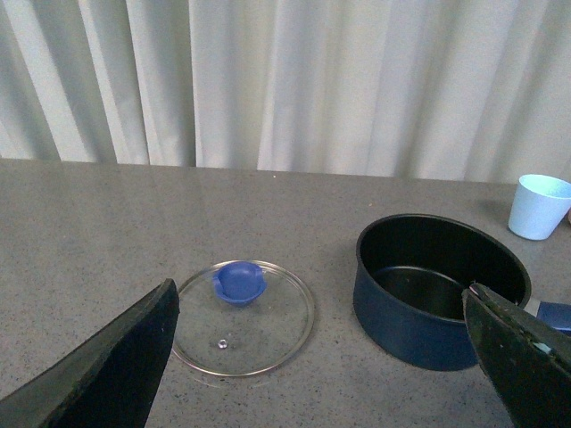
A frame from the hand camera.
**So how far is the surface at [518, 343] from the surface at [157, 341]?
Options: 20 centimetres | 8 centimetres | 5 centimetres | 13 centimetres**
8 centimetres

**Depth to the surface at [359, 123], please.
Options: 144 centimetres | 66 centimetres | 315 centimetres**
66 centimetres

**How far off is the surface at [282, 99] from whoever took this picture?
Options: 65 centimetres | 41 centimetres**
65 centimetres

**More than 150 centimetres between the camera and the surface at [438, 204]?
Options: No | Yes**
No

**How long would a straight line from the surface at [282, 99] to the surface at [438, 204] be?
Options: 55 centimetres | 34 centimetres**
34 centimetres

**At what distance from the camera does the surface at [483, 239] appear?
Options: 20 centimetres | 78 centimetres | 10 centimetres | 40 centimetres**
40 centimetres

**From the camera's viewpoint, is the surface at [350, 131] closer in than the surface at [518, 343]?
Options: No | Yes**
No

